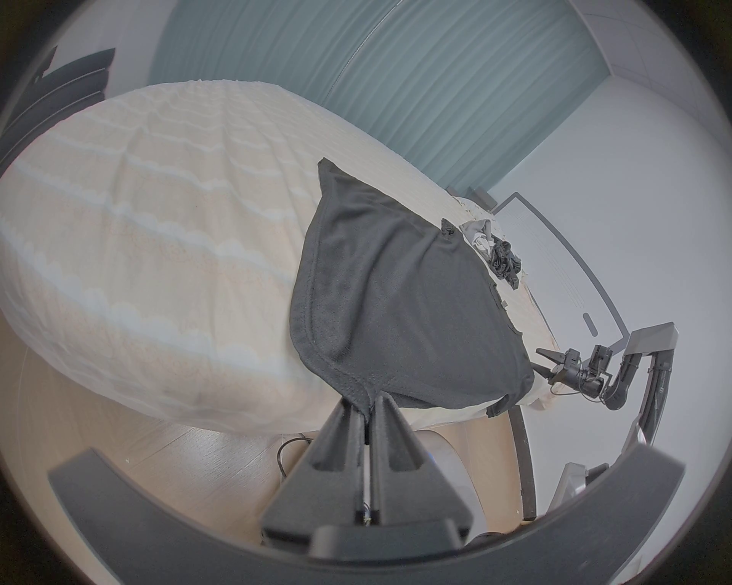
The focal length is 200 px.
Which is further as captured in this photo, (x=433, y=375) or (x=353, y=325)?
(x=433, y=375)

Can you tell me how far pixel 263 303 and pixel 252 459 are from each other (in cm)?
46.1

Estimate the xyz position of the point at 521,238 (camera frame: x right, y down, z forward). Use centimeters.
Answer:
(125.4, -42.7, 129.9)

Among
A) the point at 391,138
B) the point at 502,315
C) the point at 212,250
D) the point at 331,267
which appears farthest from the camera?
the point at 391,138

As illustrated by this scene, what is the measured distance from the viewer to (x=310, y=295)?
153mm

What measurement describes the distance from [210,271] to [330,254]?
0.111 meters

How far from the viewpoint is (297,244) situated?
187 mm

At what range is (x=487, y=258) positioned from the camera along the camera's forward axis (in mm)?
742

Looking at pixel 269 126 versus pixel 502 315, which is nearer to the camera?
pixel 269 126

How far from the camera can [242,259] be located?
142 millimetres

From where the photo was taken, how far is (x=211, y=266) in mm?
124

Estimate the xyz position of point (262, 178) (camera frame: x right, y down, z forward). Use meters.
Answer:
(-0.130, -0.145, 0.214)

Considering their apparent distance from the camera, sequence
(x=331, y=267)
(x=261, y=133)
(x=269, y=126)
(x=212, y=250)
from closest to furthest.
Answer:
1. (x=212, y=250)
2. (x=331, y=267)
3. (x=261, y=133)
4. (x=269, y=126)

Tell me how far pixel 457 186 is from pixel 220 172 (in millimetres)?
2114

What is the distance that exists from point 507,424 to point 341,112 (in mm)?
2510

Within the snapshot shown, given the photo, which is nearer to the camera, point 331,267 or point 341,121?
point 331,267

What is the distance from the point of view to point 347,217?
0.262 metres

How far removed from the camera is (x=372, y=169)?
20.42 inches

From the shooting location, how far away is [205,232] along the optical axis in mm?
133

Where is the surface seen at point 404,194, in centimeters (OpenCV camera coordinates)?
(11.9, -29.4, 55.2)

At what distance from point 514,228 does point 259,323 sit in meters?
1.897

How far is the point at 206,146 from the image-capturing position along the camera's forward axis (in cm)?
18.3

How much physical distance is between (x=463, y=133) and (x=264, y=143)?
1803 mm
